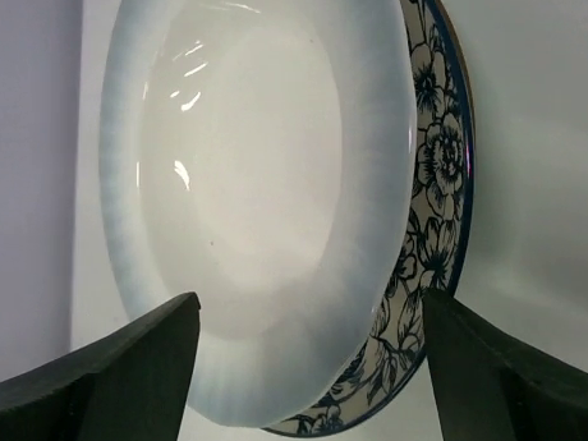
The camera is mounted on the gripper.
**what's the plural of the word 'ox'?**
the plural of 'ox' is 'oxen'.

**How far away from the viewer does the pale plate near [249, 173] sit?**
approximately 239 millimetres

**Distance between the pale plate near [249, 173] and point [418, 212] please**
approximately 98 millimetres

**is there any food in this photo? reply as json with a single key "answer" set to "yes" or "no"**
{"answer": "no"}

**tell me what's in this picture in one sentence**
a glossy white plate with a pale blue rim rests on top of a plate with a dark blue floral border, with two black gripper fingers in front of them.

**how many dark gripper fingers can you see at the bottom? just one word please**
two

